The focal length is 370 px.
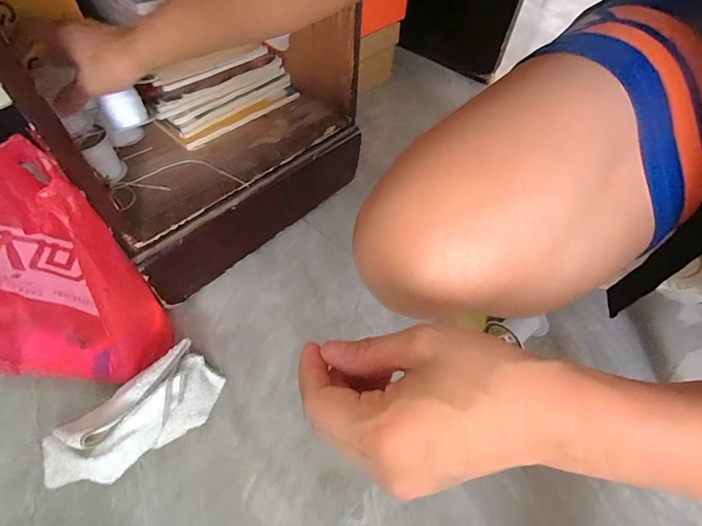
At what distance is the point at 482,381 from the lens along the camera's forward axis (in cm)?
15.2

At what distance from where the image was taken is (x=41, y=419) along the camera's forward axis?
434mm

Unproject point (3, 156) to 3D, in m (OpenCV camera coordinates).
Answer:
(-0.351, -0.108, 0.376)

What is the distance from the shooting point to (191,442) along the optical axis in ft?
1.383

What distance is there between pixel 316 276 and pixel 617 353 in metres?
0.434

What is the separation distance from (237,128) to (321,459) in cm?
46.7

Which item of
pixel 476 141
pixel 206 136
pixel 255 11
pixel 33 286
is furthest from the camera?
pixel 206 136

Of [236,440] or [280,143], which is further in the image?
[280,143]

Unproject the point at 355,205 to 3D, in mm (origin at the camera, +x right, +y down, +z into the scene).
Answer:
(8, -102, 659)

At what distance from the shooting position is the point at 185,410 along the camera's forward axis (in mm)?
414

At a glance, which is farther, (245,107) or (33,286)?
(245,107)

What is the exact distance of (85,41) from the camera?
0.352m

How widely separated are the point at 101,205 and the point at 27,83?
0.401ft

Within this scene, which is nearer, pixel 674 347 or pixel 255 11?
pixel 255 11

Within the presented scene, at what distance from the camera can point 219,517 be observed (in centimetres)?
39.0

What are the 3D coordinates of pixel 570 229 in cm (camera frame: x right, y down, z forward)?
(13.1, -2.0, 22.1)

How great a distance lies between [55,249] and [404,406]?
44.1 centimetres

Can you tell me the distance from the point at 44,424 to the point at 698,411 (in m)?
0.584

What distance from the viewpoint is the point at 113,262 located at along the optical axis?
0.399 meters

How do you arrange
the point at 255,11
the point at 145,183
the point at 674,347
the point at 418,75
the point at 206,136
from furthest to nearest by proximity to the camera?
the point at 418,75 > the point at 674,347 > the point at 206,136 > the point at 145,183 > the point at 255,11

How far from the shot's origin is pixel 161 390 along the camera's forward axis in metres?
0.390

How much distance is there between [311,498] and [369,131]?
0.686m

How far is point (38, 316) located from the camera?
43.0cm
